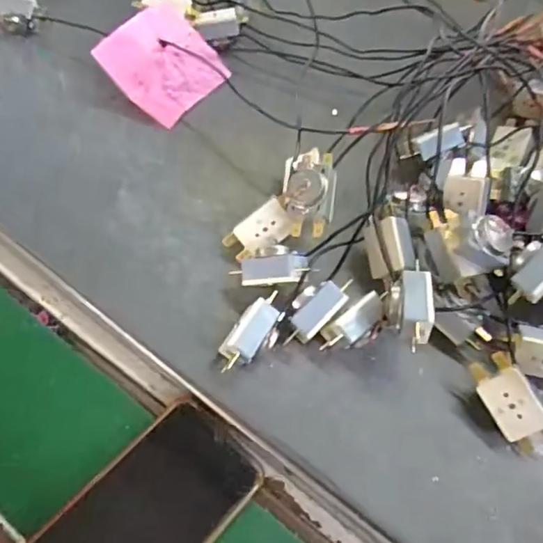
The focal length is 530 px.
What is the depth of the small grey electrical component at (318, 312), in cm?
34.6
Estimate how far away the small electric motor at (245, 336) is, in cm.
33.8
